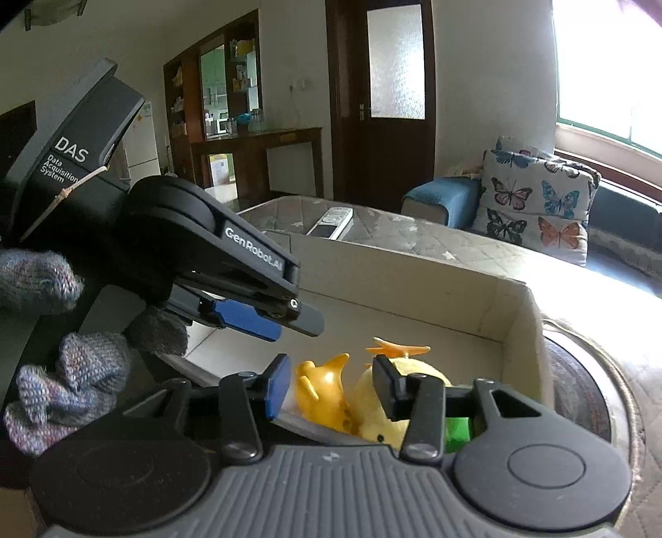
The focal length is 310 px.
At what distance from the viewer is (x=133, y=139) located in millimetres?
3050

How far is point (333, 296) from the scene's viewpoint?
33.4 centimetres

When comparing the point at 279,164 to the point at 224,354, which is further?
the point at 279,164

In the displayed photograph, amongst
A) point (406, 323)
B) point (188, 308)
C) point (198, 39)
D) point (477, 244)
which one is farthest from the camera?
point (198, 39)

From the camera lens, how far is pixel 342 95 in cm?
211.3

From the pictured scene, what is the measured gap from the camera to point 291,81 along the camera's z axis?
223.6 cm

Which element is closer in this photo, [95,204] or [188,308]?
[95,204]

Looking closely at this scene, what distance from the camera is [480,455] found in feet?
0.170

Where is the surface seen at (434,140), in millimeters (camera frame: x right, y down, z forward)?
(682, -967, 1783)

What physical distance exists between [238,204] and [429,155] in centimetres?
212.4

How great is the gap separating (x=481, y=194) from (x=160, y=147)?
4.286 m

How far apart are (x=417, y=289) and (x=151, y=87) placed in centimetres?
489.2

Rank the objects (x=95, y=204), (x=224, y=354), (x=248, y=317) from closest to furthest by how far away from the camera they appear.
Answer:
1. (x=95, y=204)
2. (x=248, y=317)
3. (x=224, y=354)

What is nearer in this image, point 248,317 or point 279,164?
point 248,317

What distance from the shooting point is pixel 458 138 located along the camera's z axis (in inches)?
65.62

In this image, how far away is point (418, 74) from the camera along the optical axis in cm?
188.2

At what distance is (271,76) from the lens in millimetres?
2334

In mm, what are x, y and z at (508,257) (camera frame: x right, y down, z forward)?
(275, -46, 419)

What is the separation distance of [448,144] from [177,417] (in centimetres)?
208.0

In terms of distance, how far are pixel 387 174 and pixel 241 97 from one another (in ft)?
6.314

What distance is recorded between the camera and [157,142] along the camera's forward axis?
362.7cm

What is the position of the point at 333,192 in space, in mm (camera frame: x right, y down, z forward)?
(24, -808, 2542)

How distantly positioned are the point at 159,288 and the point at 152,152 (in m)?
4.351
